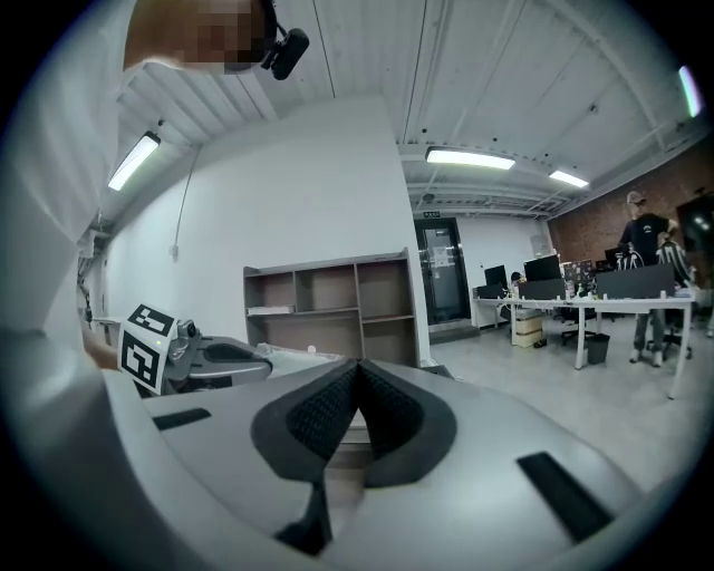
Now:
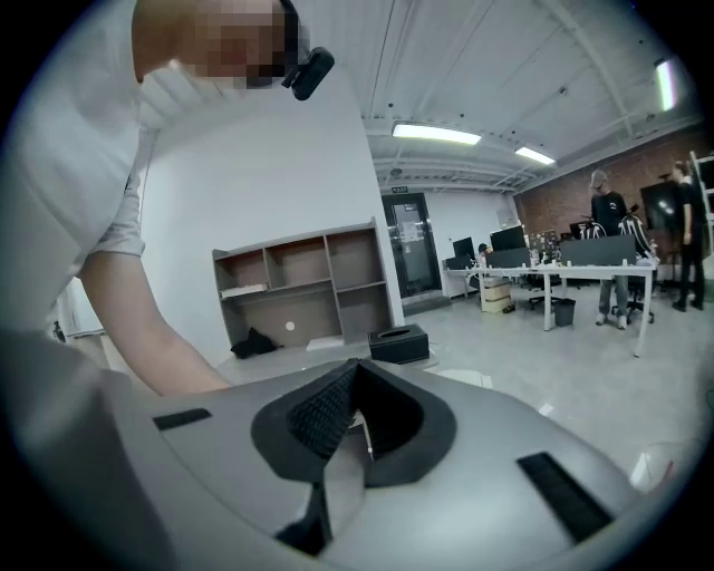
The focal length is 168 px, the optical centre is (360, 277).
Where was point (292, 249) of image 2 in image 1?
[322, 273]
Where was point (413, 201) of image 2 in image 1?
[445, 226]
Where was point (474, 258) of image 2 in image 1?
[507, 287]
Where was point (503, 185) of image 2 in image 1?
[537, 210]
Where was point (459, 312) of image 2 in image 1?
[487, 344]
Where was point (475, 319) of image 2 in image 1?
[504, 352]
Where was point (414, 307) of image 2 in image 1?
[441, 335]
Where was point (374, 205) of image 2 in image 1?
[407, 235]
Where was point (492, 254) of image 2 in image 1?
[525, 285]
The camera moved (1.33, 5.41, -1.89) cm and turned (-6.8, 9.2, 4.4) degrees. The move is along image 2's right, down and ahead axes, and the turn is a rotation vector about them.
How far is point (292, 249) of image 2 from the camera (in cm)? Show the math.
Same point in image 1: (322, 273)
Lens distortion: small
Without the rotation = (322, 273) rotated by (6.8, -9.2, -4.4) degrees = (291, 256)
Disparity in y = 256 - 249 = 7 px, too small to triangulate
Depth by eye ≈ 90.1 cm
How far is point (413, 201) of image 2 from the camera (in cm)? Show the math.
Same point in image 1: (445, 226)
Lens distortion: small
Without the rotation = (445, 226) rotated by (6.8, -9.2, -4.4) degrees = (412, 202)
Disparity in x = 412 - 413 = -1 px, too small to triangulate
Depth by eye ≈ 378.7 cm
